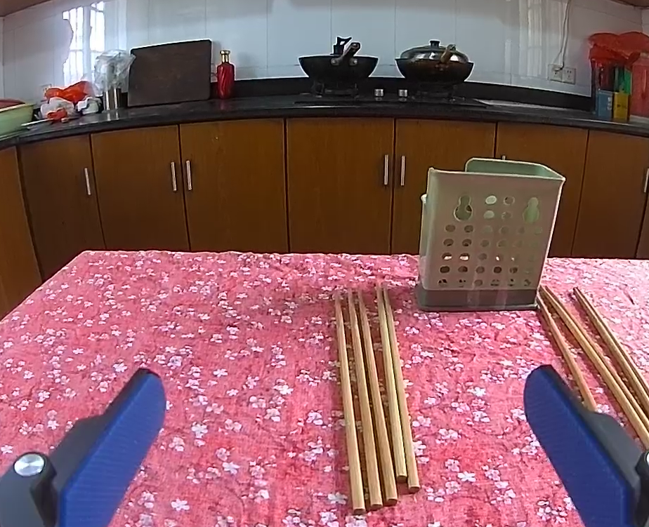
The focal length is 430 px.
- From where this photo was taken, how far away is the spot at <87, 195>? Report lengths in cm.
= 152.0
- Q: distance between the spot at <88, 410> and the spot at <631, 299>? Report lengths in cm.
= 57.5
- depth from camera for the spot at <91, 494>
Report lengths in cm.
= 6.9
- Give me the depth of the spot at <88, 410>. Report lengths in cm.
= 28.4
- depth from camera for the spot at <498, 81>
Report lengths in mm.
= 1880
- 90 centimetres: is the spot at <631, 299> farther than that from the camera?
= No
